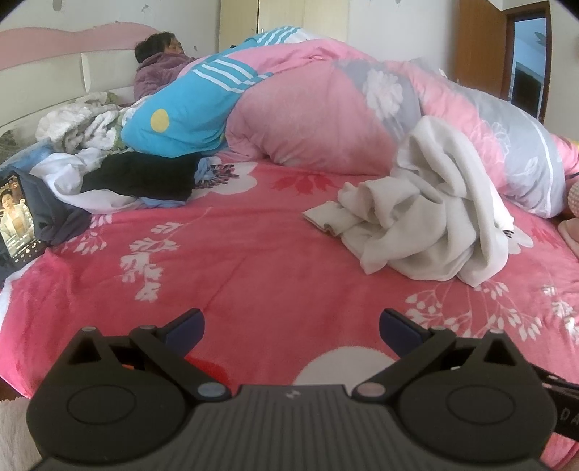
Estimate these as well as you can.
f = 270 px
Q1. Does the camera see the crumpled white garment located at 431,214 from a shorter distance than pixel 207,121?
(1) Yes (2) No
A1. (1)

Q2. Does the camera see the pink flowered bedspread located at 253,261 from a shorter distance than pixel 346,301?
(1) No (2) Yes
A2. (1)

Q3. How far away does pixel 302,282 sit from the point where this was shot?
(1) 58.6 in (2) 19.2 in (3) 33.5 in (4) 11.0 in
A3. (4)

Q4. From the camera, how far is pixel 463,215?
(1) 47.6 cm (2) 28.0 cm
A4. (2)

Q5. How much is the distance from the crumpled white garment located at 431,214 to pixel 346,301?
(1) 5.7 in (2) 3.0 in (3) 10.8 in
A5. (1)

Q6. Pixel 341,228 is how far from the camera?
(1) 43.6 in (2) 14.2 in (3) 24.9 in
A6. (2)

